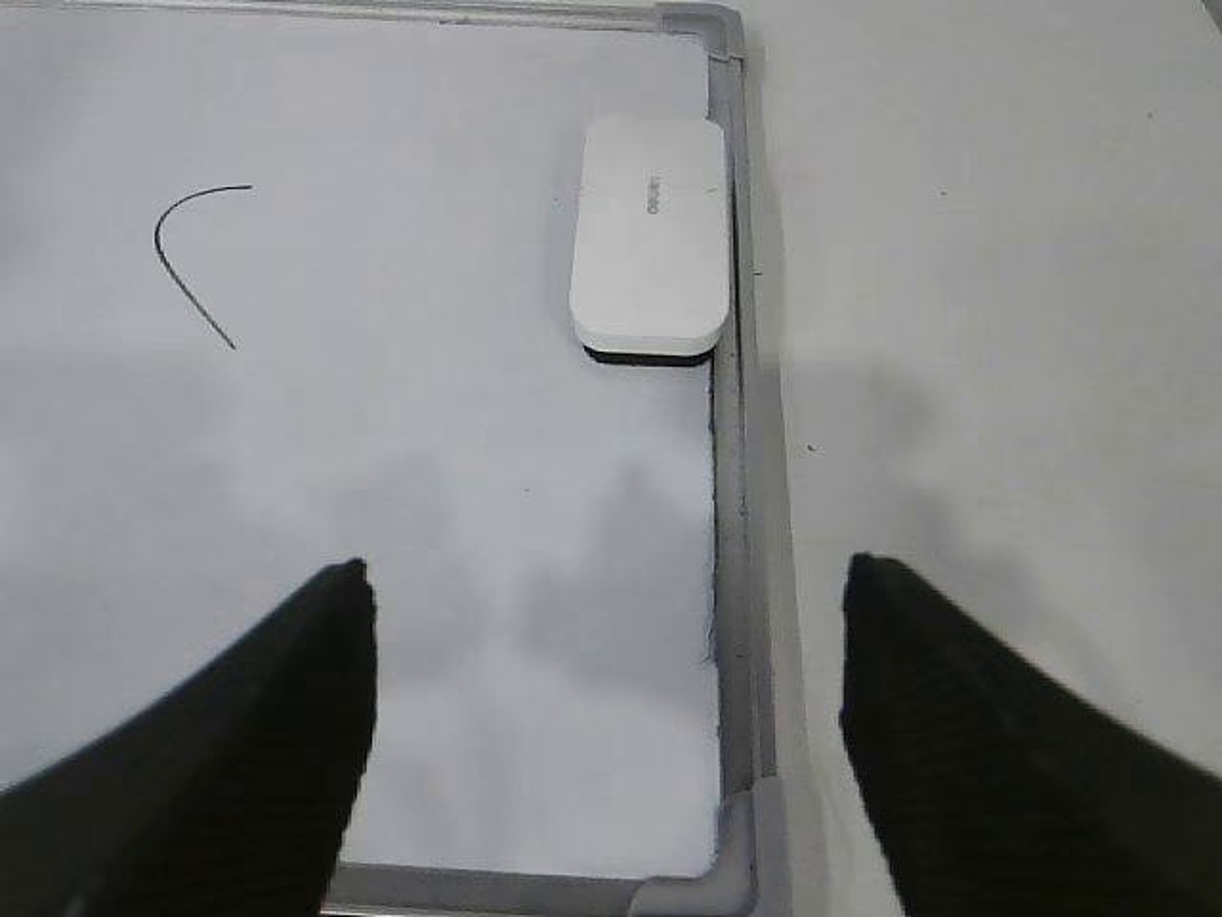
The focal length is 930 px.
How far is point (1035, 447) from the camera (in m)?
0.361
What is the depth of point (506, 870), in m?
0.265
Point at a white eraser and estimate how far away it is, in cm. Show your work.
Location: (652, 256)
Endpoints: (577, 236), (728, 240)
Apparent span = √((728 - 577)² + (240 - 236)²) = 151 px
True span ≈ 6.1 cm
Distance = focal length × true span / apparent span = 930 × 6.1 / 151 = 37.6 cm
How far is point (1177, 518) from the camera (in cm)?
34.6
